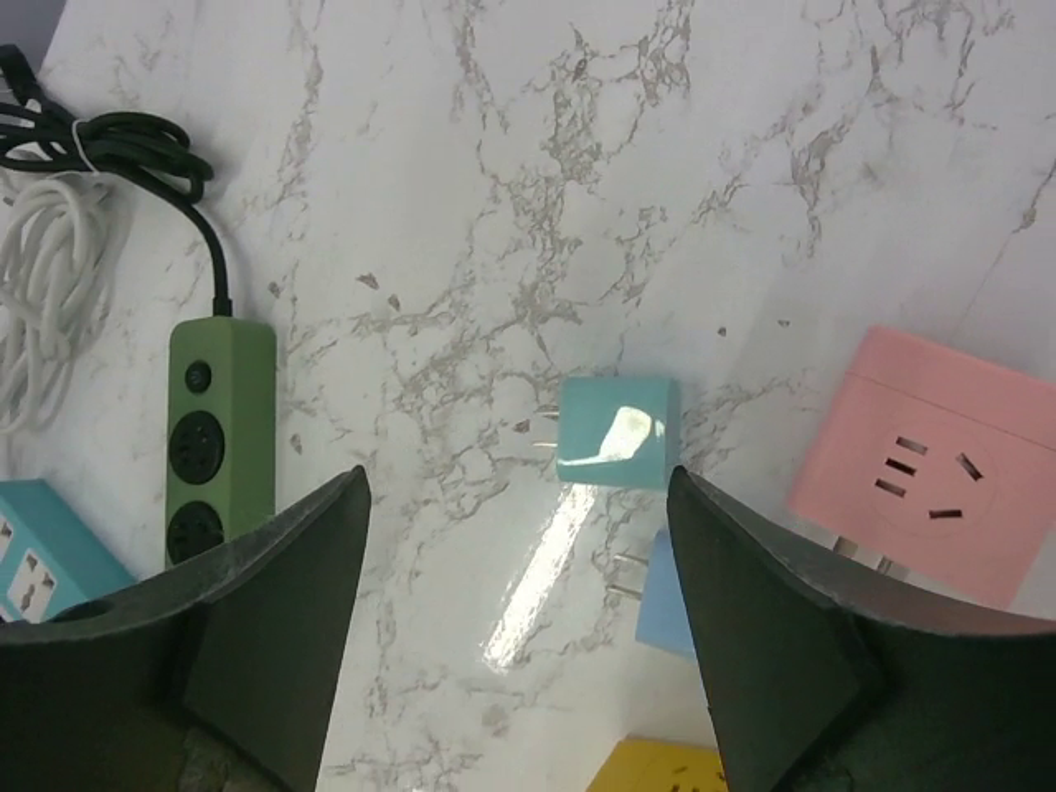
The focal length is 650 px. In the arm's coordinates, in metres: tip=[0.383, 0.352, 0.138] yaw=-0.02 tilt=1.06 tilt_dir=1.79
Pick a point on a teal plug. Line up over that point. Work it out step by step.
Teal plug: at (617, 421)
Where the gripper would land: (620, 489)
Error right in the image ~ 0.000 m
Error up in the image ~ 0.024 m
Image right, in the arm's axes = (cos(yaw), sin(yaw)) = (cos(-0.02), sin(-0.02)) = (1.000, -0.020)
Image up, in the arm's axes = (-sin(yaw), cos(yaw)) = (0.020, 1.000)
Move = error right * image right + error up * image up = 0.000 * (1.000, -0.020) + 0.024 * (0.020, 1.000) = (0.000, 0.024) m
Goal = tip + move = (0.383, 0.352) + (0.000, 0.024) = (0.383, 0.376) m
Length of the move = sqrt(0.000**2 + 0.024**2) = 0.024 m
Lined up to begin with (within 0.02 m)? 0.024 >= 0.02, so no
